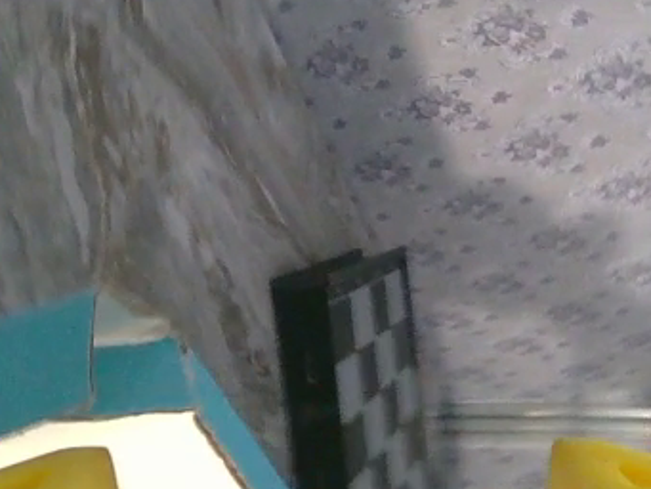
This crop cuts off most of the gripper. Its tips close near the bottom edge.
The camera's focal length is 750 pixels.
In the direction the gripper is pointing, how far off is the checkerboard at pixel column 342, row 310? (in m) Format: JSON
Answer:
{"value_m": 0.356}
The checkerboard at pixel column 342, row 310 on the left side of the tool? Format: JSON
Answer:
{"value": false}
